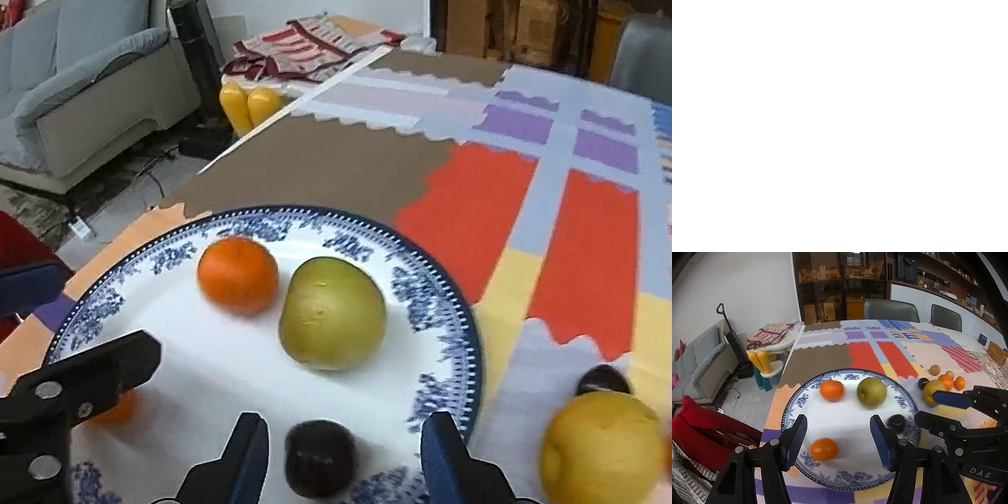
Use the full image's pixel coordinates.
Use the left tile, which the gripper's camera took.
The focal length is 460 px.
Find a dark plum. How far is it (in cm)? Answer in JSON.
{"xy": [321, 456], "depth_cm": 15.2}
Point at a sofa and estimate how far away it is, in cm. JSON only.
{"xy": [56, 103], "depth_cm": 126.3}
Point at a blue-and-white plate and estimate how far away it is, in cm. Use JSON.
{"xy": [440, 309], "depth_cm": 21.2}
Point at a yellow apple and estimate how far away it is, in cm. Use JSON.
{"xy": [601, 452], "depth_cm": 12.6}
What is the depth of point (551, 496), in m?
0.143
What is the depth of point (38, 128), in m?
1.252
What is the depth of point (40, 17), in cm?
178.9
